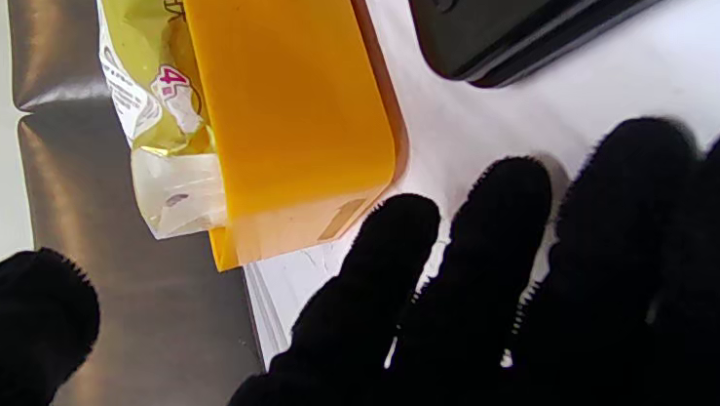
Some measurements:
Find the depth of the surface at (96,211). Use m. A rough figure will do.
0.50 m
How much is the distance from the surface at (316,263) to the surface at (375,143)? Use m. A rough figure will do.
0.14 m
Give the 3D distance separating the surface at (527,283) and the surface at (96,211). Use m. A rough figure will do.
0.49 m
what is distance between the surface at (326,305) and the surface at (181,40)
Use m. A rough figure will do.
0.13 m
